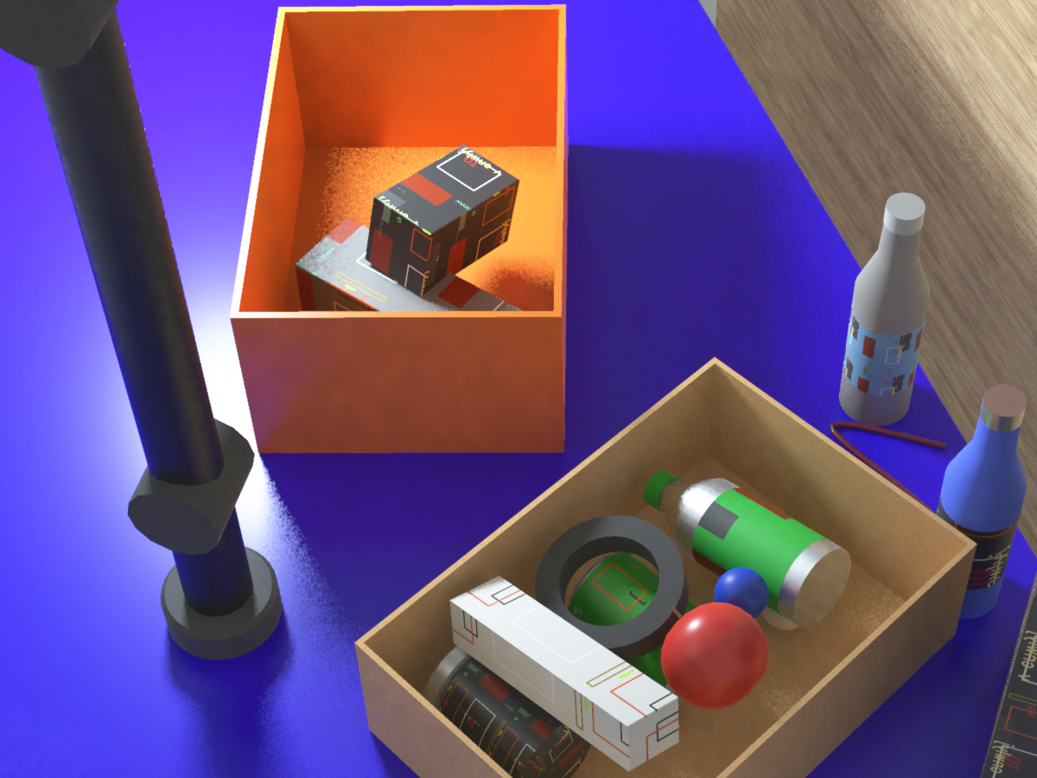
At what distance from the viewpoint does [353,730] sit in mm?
1529

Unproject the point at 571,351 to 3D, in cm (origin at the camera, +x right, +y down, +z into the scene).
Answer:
(4.7, -3.3, 177.1)

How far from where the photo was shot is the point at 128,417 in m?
1.74

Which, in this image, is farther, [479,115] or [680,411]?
[479,115]

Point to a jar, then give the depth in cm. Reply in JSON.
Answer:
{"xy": [503, 720], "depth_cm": 144.3}

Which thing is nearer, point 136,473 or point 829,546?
point 829,546

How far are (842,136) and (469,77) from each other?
981mm

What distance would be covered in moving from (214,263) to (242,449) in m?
0.42

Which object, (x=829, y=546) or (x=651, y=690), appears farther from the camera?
(x=829, y=546)

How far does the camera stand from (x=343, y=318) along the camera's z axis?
5.169 feet

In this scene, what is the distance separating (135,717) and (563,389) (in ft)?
1.39

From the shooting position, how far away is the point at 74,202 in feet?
4.05

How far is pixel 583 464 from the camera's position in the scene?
1536 mm

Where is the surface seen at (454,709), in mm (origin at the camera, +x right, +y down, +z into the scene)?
(-47, 233, 1465)

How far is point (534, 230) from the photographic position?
1865mm

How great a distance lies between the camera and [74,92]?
1152 mm

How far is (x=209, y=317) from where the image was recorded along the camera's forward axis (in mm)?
1810

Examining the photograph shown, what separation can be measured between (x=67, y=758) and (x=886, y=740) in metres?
0.62
